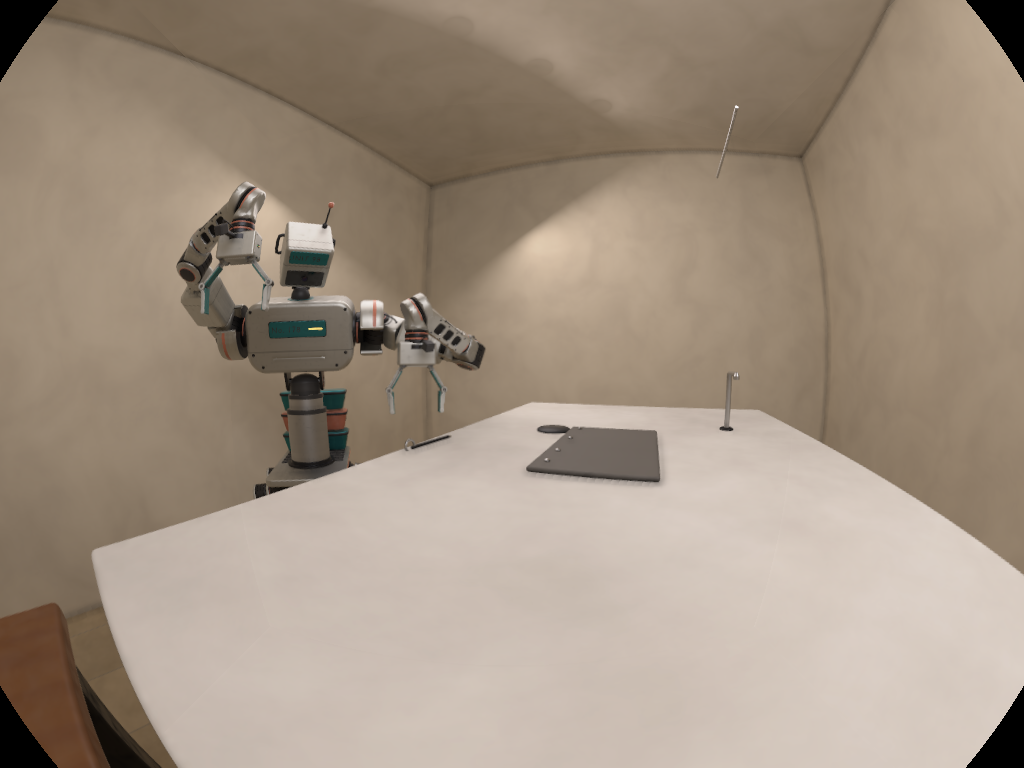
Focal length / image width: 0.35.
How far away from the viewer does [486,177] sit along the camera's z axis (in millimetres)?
2605

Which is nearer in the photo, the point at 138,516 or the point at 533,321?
the point at 138,516

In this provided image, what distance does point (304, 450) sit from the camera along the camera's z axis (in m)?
1.161

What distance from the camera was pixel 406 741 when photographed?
12.2 centimetres

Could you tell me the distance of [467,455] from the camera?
2.449 ft

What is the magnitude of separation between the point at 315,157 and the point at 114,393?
5.596 feet

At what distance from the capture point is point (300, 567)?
0.943ft

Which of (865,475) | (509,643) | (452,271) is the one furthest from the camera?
(452,271)

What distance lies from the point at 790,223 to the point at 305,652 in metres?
2.948

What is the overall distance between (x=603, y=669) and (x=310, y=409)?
1.283 metres

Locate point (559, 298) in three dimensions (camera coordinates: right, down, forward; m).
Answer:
(0.336, -0.605, 2.471)

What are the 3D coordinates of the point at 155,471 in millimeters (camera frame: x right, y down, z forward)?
(-1524, 374, 954)

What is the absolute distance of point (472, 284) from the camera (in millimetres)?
2716

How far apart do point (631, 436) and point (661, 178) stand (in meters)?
2.174

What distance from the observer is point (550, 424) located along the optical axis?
1.094 metres

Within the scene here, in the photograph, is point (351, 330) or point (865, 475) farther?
point (351, 330)

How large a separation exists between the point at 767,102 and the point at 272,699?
2713mm

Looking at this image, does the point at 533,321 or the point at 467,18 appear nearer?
the point at 467,18

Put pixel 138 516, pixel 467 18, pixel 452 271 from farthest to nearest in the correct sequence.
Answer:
pixel 452 271, pixel 467 18, pixel 138 516

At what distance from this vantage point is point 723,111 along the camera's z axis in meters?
1.464

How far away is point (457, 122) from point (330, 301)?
5.350 ft

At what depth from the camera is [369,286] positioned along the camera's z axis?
226.0 centimetres

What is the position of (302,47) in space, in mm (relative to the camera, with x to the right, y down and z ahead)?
(-1006, -1616, 954)
